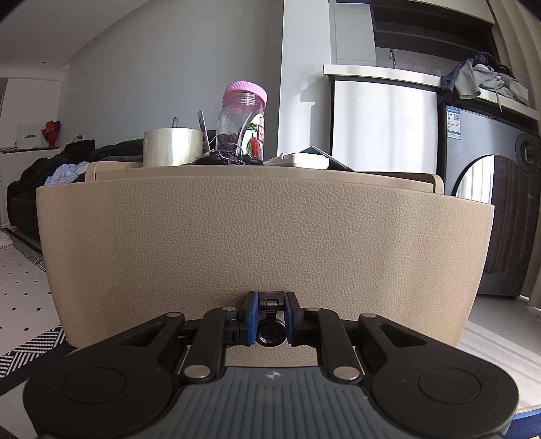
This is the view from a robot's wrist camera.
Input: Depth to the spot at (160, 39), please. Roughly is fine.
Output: 1.7 m
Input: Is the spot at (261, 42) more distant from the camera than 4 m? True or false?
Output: false
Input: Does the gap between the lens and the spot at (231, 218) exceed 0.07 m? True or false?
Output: true
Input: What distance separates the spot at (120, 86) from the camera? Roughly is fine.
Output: 2.0 m
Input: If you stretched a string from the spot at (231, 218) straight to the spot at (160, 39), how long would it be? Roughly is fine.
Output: 2.8 m
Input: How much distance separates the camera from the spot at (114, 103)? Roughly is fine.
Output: 2.1 m
